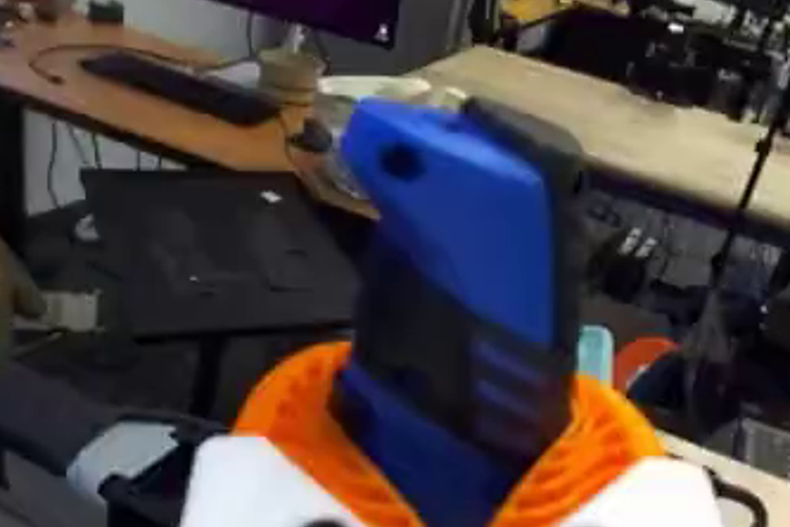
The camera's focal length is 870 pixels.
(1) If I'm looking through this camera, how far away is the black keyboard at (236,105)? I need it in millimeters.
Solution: 1729 mm.
